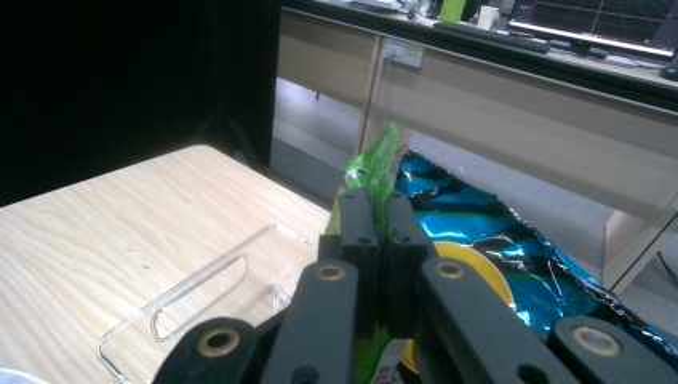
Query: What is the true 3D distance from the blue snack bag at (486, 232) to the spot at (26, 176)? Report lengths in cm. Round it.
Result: Estimated: 132 cm.
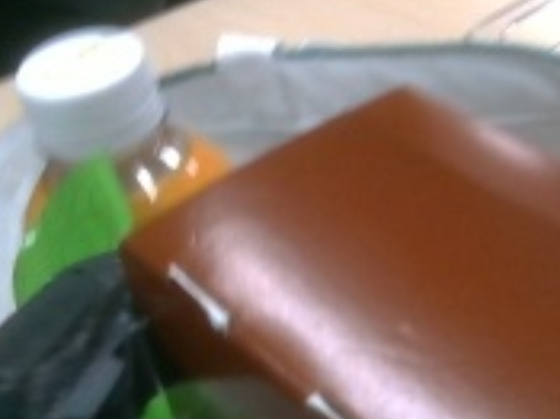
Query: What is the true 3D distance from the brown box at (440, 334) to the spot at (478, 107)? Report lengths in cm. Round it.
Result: Estimated: 15 cm.
